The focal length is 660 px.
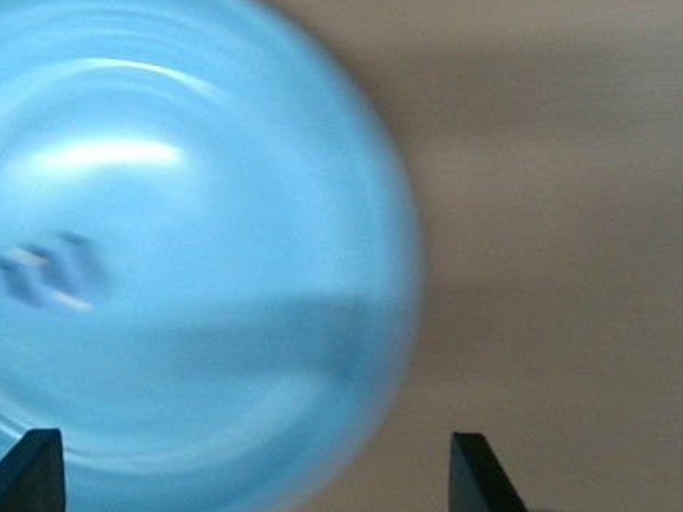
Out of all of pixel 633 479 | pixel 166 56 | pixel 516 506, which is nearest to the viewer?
pixel 516 506

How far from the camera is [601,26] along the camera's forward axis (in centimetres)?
21.9

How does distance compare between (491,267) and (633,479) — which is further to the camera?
(633,479)

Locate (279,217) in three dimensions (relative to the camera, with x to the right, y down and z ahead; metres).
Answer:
(-0.021, -0.013, 0.222)

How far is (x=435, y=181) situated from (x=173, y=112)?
0.092 m

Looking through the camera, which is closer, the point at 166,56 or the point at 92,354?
the point at 166,56

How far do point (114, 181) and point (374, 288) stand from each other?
0.096m

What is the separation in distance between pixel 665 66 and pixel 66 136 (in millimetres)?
203

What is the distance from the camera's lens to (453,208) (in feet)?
0.760

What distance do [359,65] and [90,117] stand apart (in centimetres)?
9.2

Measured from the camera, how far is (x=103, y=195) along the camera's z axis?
0.220 metres

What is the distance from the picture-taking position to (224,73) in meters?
0.204

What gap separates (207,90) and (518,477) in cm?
18.3

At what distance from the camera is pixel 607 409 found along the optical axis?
0.253 m

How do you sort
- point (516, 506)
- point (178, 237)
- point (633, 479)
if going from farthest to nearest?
1. point (633, 479)
2. point (178, 237)
3. point (516, 506)

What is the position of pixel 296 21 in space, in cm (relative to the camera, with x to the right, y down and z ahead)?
(-1.5, -7.8, 21.3)

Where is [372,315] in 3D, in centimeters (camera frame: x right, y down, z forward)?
(1.0, 2.0, 22.2)

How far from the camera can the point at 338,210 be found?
0.713ft

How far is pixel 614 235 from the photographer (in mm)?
237

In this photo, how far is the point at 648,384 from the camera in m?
0.251

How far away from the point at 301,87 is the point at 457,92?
55mm

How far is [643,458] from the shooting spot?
0.258 m

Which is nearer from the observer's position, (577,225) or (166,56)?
(166,56)
